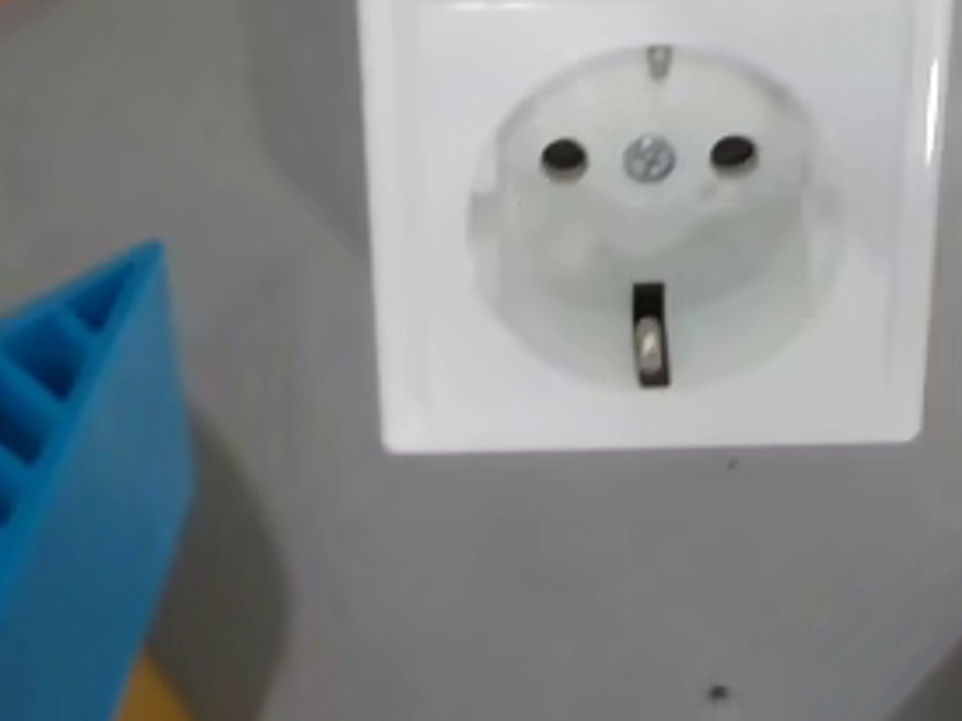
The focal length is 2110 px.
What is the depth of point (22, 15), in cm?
26.1
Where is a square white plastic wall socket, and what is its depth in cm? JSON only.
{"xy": [659, 26], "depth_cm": 21.4}
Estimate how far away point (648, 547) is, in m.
0.301
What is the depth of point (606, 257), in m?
0.241
